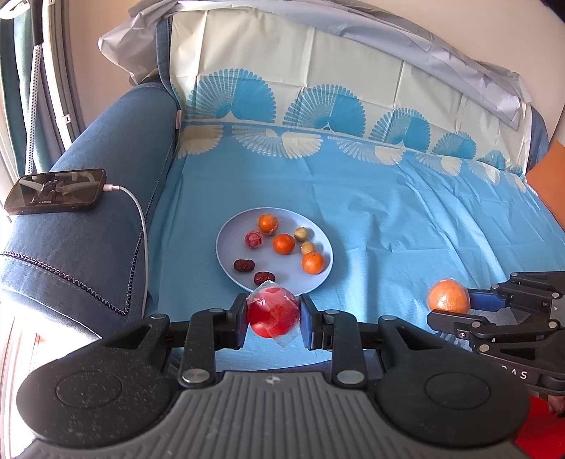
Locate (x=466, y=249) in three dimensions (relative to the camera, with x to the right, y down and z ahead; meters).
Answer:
(0.484, 0.035, 0.537)

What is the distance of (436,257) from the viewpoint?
508mm

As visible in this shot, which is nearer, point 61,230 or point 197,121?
point 61,230

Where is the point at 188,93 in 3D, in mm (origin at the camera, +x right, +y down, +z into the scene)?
(-248, -406, 638)

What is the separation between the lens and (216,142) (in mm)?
708

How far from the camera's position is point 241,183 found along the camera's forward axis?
1.954 feet

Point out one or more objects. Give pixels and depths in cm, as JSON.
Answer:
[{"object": "pale blue plate", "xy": [233, 244], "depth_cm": 45.3}, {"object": "backrest", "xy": [335, 88], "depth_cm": 70.7}, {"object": "blue sofa armrest", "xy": [88, 215], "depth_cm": 27.4}, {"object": "pink-red fruit", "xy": [253, 239], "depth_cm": 44.8}, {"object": "phone", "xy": [57, 191], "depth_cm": 26.0}]

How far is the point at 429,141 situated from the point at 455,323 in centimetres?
93.4

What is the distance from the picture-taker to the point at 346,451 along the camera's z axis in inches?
1.42

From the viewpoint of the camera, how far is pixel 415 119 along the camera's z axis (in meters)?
0.790

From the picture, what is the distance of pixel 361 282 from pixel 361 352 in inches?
15.19

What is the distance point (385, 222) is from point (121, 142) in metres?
0.576

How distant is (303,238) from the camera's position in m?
0.482

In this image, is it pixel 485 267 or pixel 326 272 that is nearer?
pixel 326 272

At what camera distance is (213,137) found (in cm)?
71.8

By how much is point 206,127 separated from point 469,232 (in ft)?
2.668

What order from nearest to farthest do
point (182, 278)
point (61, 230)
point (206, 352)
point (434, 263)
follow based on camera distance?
point (206, 352), point (61, 230), point (182, 278), point (434, 263)

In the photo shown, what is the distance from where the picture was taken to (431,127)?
2.660ft
